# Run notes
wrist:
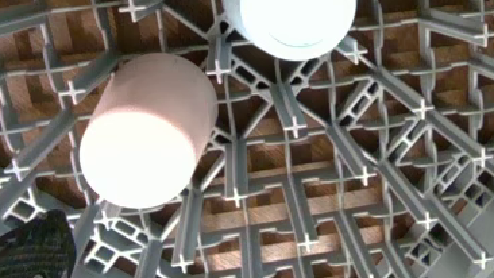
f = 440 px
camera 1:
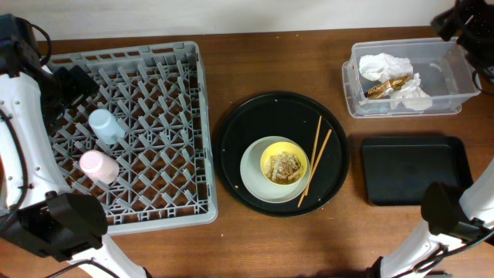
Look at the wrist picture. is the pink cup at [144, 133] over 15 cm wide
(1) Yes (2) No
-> (2) No
